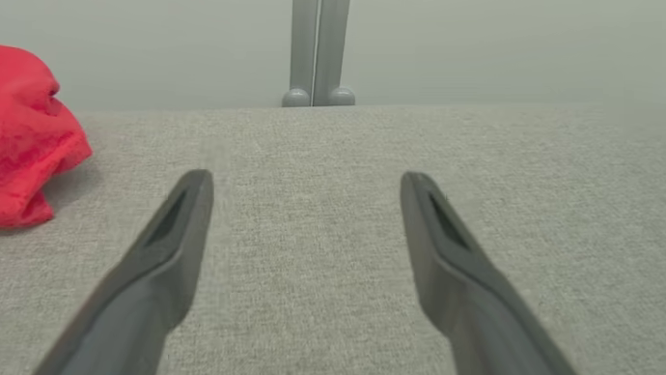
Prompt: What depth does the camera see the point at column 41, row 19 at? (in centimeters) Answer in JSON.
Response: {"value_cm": 53.7}

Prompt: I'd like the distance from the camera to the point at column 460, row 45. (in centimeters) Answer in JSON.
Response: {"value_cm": 67.3}

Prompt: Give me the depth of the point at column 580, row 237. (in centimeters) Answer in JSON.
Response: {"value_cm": 24.5}

